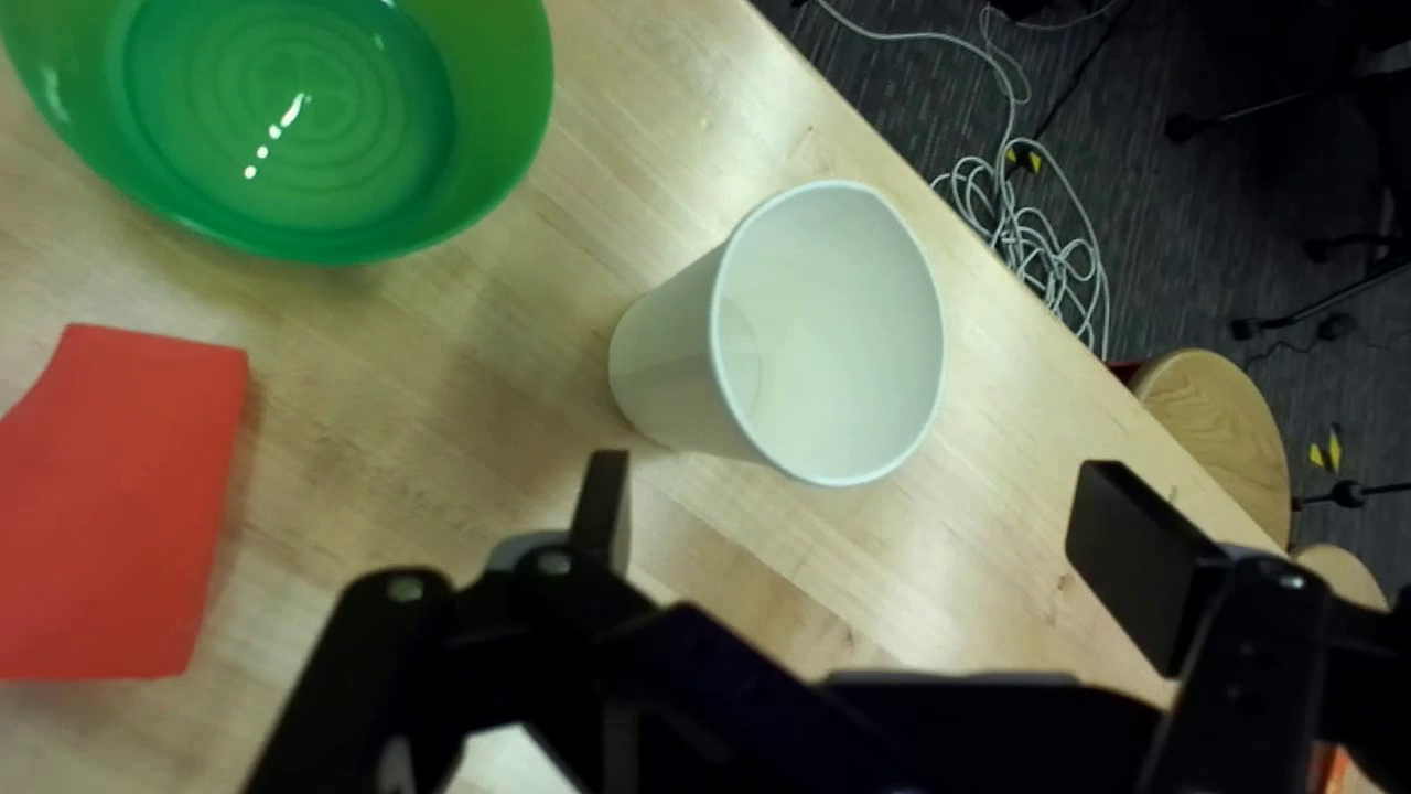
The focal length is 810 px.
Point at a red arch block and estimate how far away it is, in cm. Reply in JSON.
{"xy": [116, 506], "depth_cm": 18.0}
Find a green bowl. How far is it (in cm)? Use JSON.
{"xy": [501, 131], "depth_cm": 23.8}
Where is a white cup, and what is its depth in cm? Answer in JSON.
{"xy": [678, 369], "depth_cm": 20.9}
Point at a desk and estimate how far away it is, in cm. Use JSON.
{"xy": [649, 167], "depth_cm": 29.1}
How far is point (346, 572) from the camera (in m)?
0.23
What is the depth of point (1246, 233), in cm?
240.5
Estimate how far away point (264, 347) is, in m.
0.23
